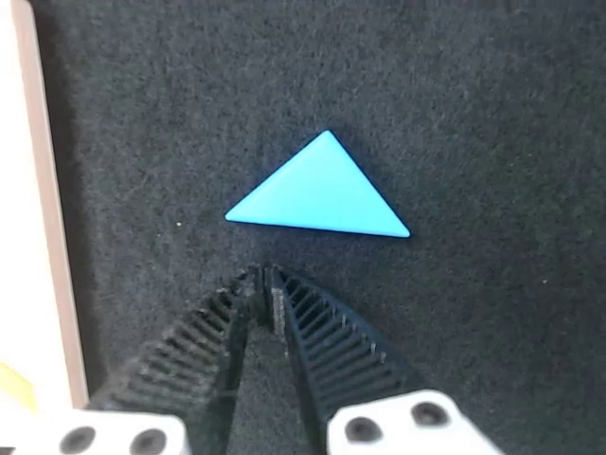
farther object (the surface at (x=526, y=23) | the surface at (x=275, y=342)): the surface at (x=275, y=342)
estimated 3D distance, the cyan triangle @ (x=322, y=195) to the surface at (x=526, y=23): 6.6 cm
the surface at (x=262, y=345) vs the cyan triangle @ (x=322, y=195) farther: the surface at (x=262, y=345)
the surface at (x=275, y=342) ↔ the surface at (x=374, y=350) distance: 4.3 cm
